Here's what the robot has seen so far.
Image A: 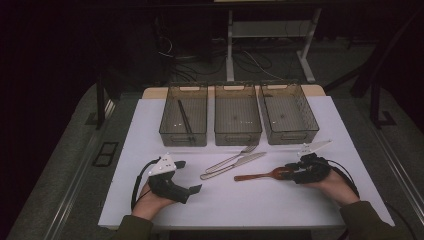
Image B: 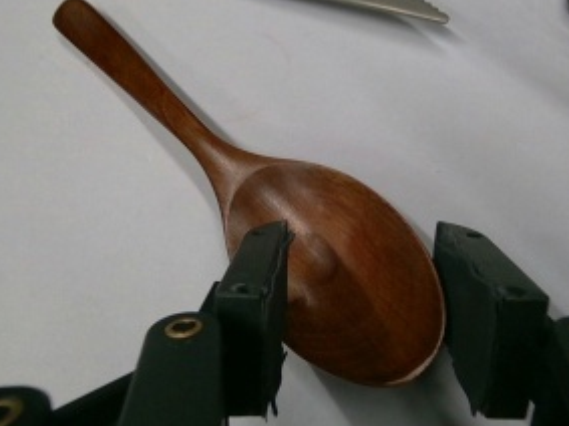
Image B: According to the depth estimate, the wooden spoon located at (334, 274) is 88 millimeters from the camera.
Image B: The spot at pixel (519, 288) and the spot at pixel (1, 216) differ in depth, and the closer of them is the spot at pixel (519, 288).
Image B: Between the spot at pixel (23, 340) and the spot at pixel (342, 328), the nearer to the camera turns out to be the spot at pixel (342, 328).
